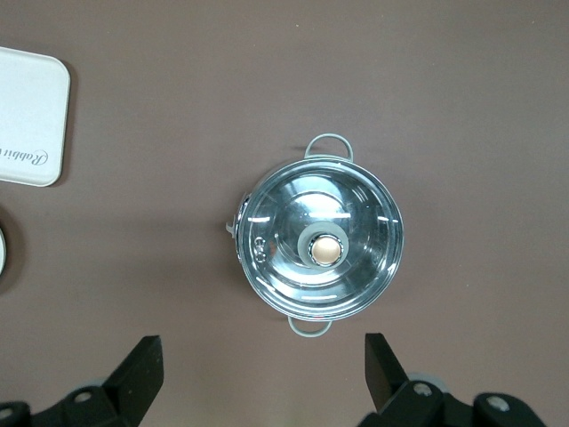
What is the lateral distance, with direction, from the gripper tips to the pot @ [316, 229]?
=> 5.4 cm to the right
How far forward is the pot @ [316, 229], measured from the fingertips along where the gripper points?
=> 29.5 cm
